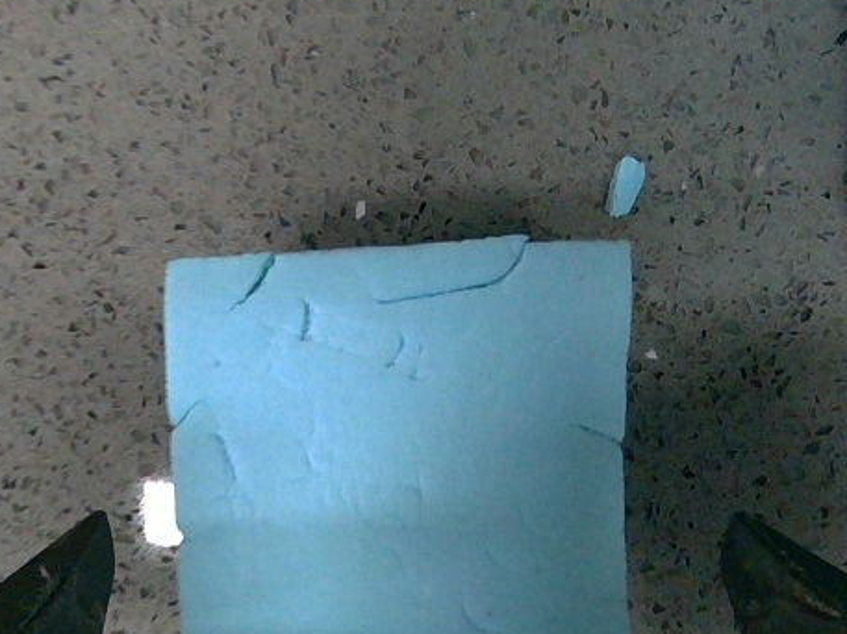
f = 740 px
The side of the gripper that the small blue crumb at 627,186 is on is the right.
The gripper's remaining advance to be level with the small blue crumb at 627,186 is 6 cm.
